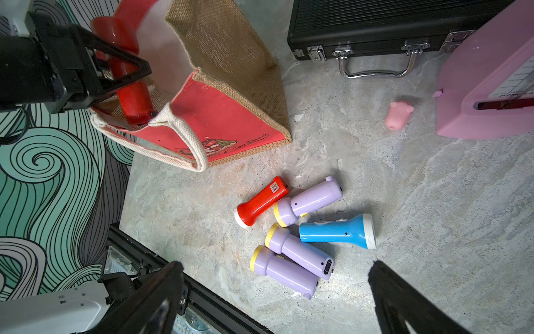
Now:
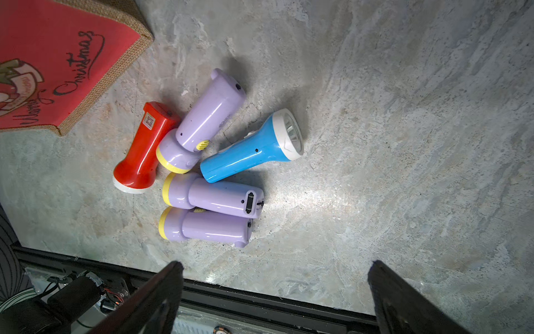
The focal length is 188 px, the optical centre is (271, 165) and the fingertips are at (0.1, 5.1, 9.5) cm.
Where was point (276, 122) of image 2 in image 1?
[366, 221]
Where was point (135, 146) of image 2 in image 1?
[256, 197]
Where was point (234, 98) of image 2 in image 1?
[338, 195]
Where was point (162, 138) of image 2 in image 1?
[278, 200]
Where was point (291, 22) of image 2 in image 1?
[383, 165]
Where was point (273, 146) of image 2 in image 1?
[359, 235]
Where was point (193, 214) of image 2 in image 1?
[276, 257]
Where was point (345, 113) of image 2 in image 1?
[410, 230]
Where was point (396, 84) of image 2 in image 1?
[450, 225]
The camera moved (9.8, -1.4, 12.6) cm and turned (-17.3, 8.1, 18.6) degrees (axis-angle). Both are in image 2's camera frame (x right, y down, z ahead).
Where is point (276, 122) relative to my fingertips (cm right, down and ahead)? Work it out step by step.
Same point in image 1: (366, 221)
Lens distortion: small
With the camera's turn undone = (366, 221) rotated by (17.3, -8.1, -18.6) degrees = (336, 136)
Shift in x = 336 - 276 = 60 px
Pixels from centre = 336 - 271 = 65 px
Depth = (focal length * move right - pixels from centre * move ahead) / shift = (188 * 9.8 - 65 * 12.6) / 60 = (1842.4 - 819) / 60 = 1023.4 / 60 = 17.1 cm
Right of the camera: about 0.5 cm
Down from the camera: about -3.6 cm
From the fingertips = (right, down, depth) - fingertips = (0.5, -3.6, 17.1) - (0.1, 5.1, 9.5) = (0.4, -8.7, 7.6) cm
Between the fingers? no
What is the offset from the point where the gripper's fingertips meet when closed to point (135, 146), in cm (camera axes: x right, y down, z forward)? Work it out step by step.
Same point in image 1: (256, 197)
Lens distortion: small
With the camera's turn undone = (256, 197) rotated by (17.3, -8.1, -18.6) degrees = (231, 148)
Shift in x = 231 - 135 = 96 px
Pixels from centre = 231 - 271 = -40 px
Depth = (focal length * move right - pixels from centre * move ahead) / shift = (188 * 9.8 - (-40) * 12.6) / 96 = (1842.4 - (-504)) / 96 = 2346.4 / 96 = 24.4 cm
Right of the camera: about -17.8 cm
Down from the camera: about -2.3 cm
From the fingertips = (right, down, depth) - fingertips = (-17.8, -2.3, 24.4) - (0.1, 5.1, 9.5) = (-17.9, -7.4, 14.9) cm
Between the fingers? no
